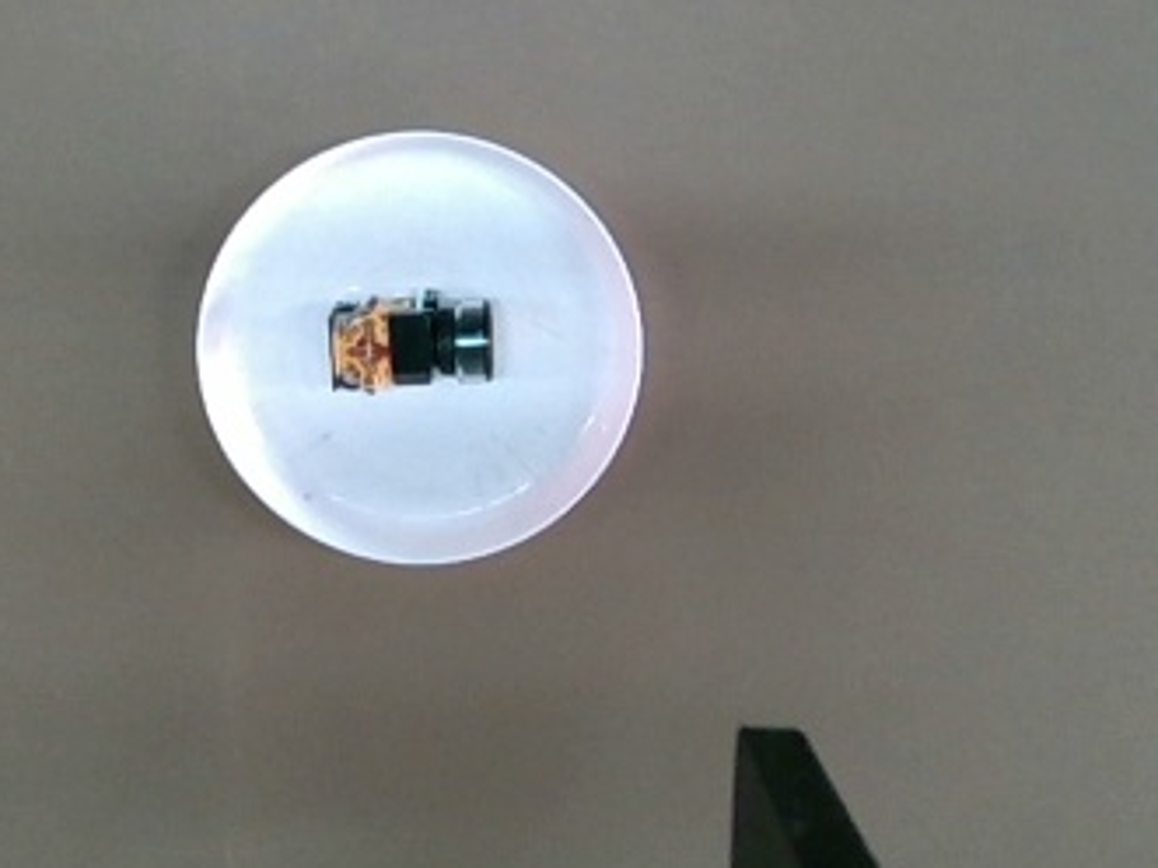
Measured across, the plate comes to 0.187 metres.
The z-distance from the camera to the plate is 0.589 metres.
